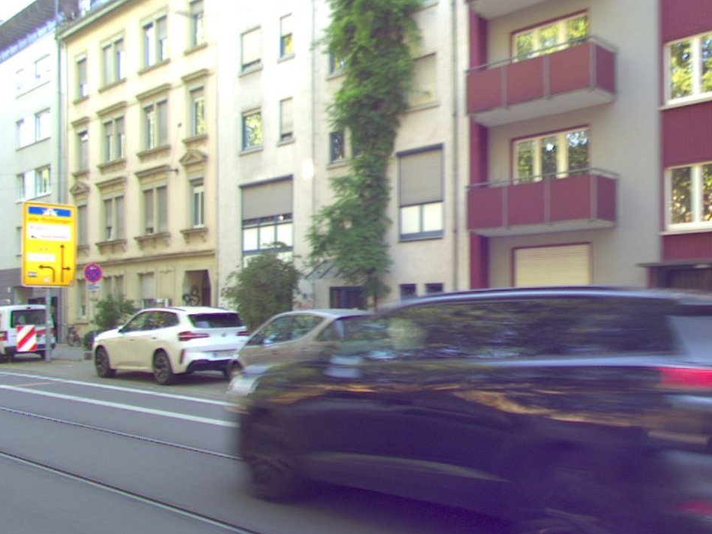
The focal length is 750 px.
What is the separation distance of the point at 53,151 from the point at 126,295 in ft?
38.6

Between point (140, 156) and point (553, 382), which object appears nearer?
point (553, 382)

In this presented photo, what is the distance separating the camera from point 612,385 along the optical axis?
3.85m

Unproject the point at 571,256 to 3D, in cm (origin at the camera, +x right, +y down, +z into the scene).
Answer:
(519, -26, 1746)

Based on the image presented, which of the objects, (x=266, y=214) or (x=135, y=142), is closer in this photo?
(x=266, y=214)

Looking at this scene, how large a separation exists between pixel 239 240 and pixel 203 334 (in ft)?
35.6

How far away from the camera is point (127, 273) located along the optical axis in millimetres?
33331

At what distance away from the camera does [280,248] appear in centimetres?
2254

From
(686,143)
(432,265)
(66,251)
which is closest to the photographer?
(686,143)

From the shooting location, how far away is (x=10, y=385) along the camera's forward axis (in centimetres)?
1687

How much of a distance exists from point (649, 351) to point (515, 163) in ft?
50.7

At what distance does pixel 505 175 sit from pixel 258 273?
7975 mm

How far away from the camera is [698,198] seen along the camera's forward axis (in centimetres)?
1718

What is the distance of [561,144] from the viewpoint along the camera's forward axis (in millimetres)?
17782

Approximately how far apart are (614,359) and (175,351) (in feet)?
44.8

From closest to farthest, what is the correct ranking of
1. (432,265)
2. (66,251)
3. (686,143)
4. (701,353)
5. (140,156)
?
(701,353) → (686,143) → (432,265) → (66,251) → (140,156)

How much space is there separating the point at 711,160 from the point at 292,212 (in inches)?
530

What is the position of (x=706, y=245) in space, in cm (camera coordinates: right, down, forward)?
(746, -47, 1514)

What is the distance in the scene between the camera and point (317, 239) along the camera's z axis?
20.8 m

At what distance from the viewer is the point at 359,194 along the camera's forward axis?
21.9 meters

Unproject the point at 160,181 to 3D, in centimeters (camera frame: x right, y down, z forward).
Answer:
(-772, -328, 3131)

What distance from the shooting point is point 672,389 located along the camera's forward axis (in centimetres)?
361

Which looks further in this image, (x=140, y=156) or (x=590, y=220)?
(x=140, y=156)
